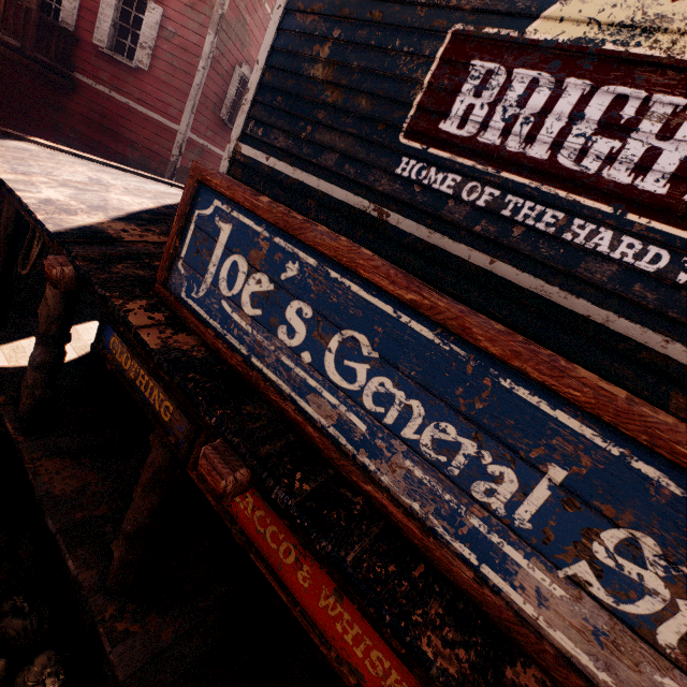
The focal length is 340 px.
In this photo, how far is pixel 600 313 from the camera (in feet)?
8.63

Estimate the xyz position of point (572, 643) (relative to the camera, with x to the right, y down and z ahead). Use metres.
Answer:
(0.73, 0.96, 1.09)

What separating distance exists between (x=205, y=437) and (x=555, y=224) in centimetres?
307

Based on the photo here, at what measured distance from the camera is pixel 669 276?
243cm

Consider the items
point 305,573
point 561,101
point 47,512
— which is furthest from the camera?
point 47,512

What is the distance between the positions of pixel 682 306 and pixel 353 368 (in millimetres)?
2516

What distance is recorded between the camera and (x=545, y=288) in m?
2.82

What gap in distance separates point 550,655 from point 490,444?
67 cm

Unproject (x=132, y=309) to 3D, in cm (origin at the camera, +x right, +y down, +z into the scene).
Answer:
(-127, -20, 206)

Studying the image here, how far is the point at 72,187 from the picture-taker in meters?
3.54

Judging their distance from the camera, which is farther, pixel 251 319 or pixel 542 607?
pixel 251 319

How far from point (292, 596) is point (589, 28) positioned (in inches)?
174

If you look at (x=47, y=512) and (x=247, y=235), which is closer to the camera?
(x=247, y=235)

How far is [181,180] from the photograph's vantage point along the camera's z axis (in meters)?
9.72

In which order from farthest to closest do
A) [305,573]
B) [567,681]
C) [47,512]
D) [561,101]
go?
[47,512], [561,101], [305,573], [567,681]

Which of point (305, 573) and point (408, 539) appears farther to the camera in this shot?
point (305, 573)

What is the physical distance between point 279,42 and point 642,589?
19.2 ft

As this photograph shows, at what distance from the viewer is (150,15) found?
8.20 meters

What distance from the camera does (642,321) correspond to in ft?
8.25

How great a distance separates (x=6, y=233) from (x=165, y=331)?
4851 mm

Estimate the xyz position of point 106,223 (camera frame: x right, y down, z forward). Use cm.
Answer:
(-207, -105, 301)

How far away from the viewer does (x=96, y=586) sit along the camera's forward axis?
3092 millimetres

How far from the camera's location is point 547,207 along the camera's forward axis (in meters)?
2.83
